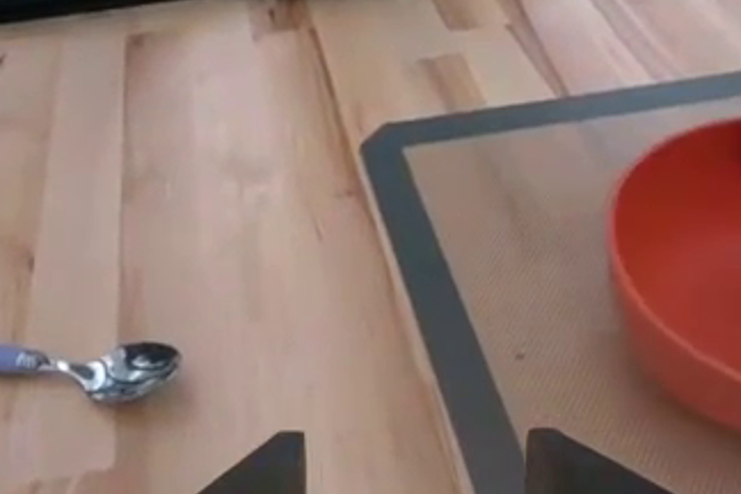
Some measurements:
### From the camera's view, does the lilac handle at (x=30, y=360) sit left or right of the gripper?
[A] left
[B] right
[A] left

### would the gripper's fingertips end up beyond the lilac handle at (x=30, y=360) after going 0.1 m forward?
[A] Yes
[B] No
[B] No

